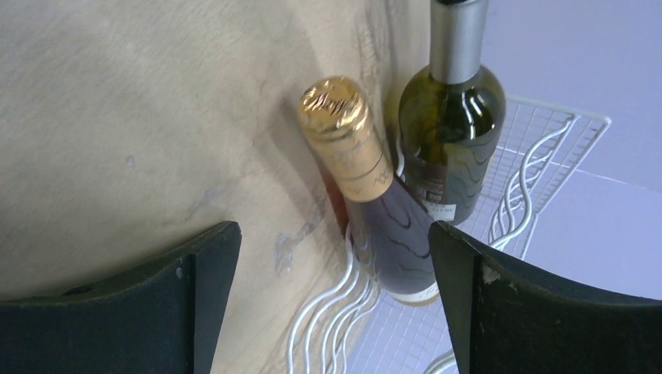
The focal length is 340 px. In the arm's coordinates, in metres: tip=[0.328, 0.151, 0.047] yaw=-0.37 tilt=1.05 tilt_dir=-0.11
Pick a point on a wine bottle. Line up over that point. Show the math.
Wine bottle: at (451, 111)
Going straight down, the gripper lands at: (263, 197)
Gap right in the image ≈ 0.117 m
Gap up in the image ≈ 0.012 m
Image right, in the arm's axes = (cos(yaw), sin(yaw)) = (cos(-0.37), sin(-0.37)) = (0.932, -0.362)
Image up, in the arm's axes = (-sin(yaw), cos(yaw)) = (0.362, 0.932)
Move = gap right × image right + gap up × image up = 0.117 × (0.932, -0.362) + 0.012 × (0.362, 0.932) = (0.113, -0.031) m
Goal = tip + move = (0.328, 0.151) + (0.113, -0.031) = (0.441, 0.120) m
Distance to move = √(0.113² + (-0.031)²) = 0.117 m
Already lined up (within 0.02 m)? 0.117 ≥ 0.02, so no
